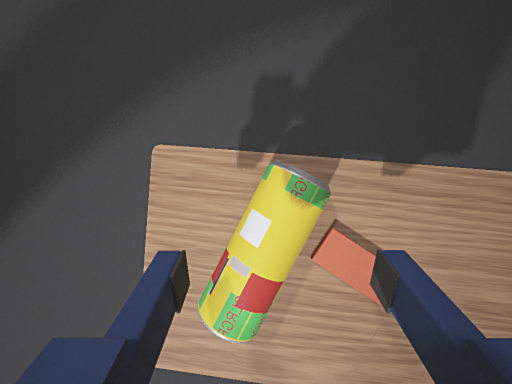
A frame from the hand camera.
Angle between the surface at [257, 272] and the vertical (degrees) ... 85 degrees
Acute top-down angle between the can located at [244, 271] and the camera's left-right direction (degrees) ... 63 degrees
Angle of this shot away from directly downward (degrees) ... 5 degrees
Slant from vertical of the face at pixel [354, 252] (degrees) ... 90 degrees
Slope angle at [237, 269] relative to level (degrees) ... 25 degrees
